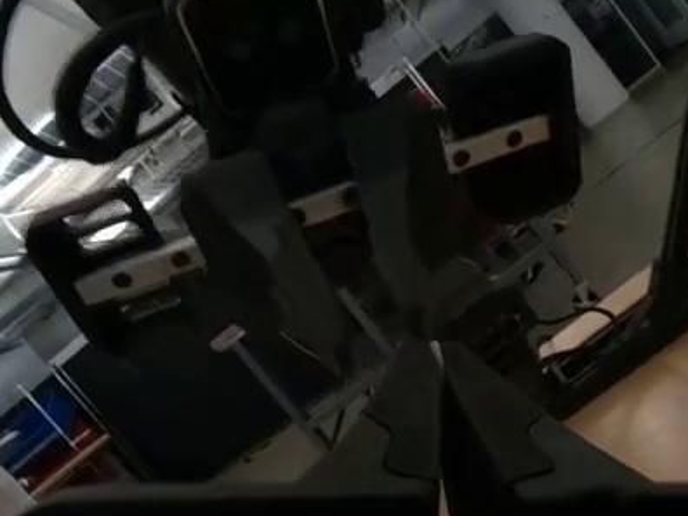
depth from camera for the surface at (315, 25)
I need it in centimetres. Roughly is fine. around 19 centimetres
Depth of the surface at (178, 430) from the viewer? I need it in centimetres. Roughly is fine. around 420 centimetres
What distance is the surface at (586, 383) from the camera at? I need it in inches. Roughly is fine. around 19 inches
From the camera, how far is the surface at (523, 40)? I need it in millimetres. around 186 millimetres
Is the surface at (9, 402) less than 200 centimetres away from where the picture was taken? no
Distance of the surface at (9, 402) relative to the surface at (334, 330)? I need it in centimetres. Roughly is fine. around 534 centimetres
